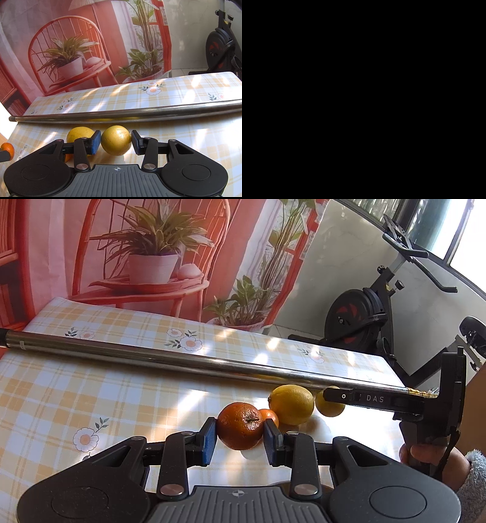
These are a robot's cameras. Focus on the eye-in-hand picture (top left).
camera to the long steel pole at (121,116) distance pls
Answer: 8.7 inches
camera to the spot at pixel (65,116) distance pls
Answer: 10.3 inches
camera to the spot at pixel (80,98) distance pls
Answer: 14.2 inches
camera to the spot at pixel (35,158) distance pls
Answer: 1.9 inches
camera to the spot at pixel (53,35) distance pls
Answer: 16.9 inches
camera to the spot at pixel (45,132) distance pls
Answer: 10.8 inches
